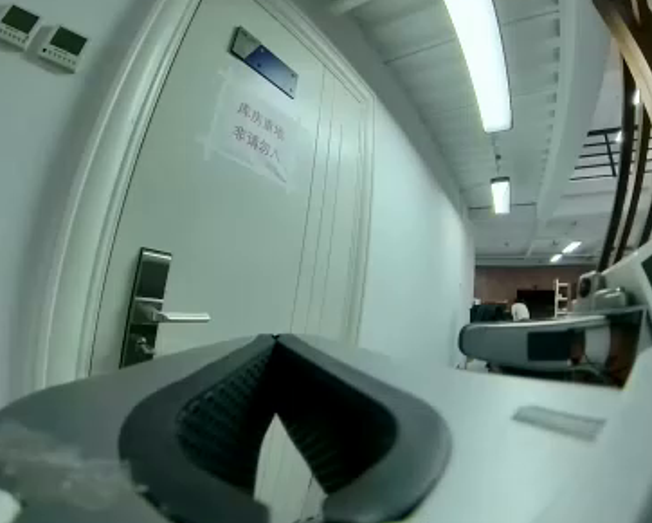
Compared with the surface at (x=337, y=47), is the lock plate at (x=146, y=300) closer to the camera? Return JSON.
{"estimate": true}
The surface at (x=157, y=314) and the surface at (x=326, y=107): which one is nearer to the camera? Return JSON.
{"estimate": "surface at (x=157, y=314)"}
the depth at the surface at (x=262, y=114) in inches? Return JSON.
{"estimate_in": 27.3}
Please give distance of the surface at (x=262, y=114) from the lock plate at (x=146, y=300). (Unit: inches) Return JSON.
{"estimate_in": 23.1}
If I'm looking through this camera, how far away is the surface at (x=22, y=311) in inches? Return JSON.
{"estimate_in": 11.9}
